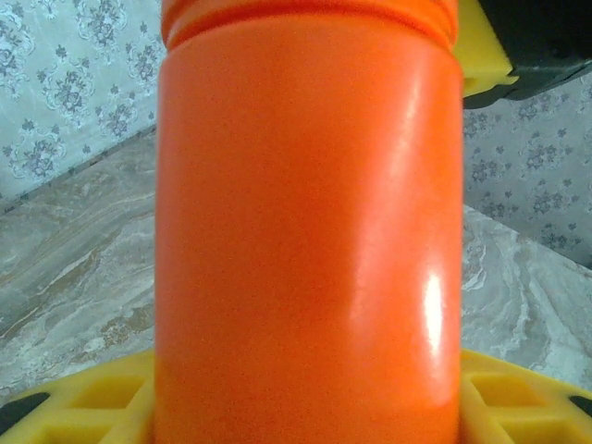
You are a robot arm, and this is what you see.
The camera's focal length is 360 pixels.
Compute the depth of the bottle @ (310, 231) in camera coordinates.
a) 3 cm
b) 5 cm
c) 9 cm
Answer: b)
Could you figure out which of the spot at (120, 233) and the spot at (503, 142) is farther away?
a) the spot at (503, 142)
b) the spot at (120, 233)
Answer: a)
The spot at (388, 156) vs the spot at (143, 166): is the first one farther from the camera?
a) Yes
b) No
Answer: b)
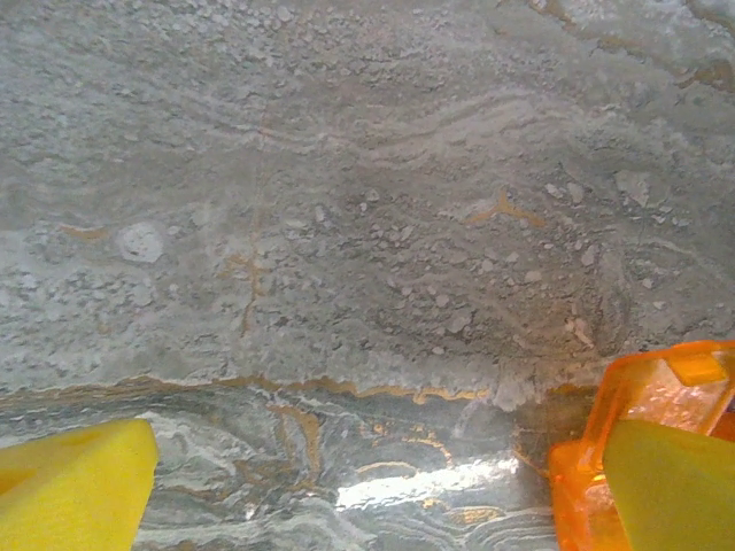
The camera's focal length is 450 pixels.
Compute the depth of the orange container @ (657, 393) in camera coordinates.
a) 43 cm
b) 5 cm
c) 10 cm
d) 20 cm
Answer: c)
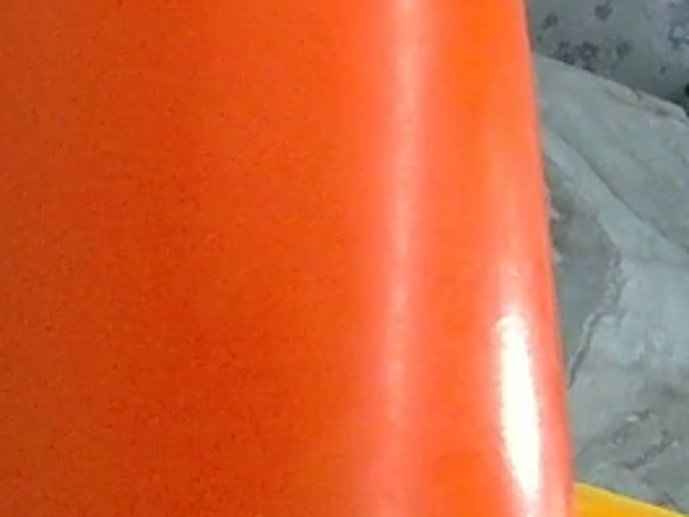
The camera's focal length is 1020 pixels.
Compute the depth of the spot at (458, 74) in camera coordinates.
a) 4 cm
b) 7 cm
Answer: b)
